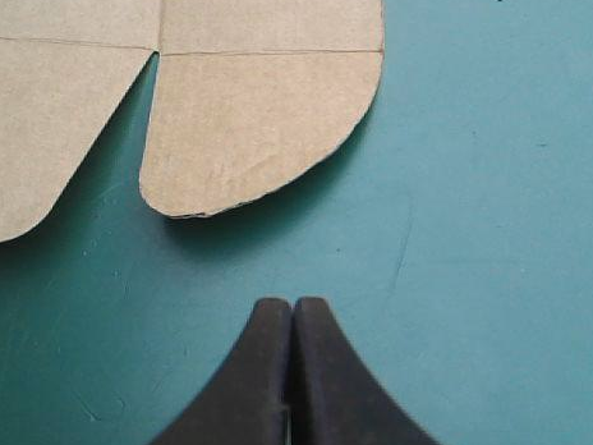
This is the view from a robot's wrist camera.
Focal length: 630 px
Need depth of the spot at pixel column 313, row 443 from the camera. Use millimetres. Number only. 77
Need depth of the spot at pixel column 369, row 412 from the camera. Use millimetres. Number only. 82
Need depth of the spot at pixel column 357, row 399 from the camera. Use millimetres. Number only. 85
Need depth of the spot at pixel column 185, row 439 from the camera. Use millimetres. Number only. 75
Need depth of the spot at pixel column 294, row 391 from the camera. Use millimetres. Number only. 103
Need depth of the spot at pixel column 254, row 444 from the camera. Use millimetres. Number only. 74
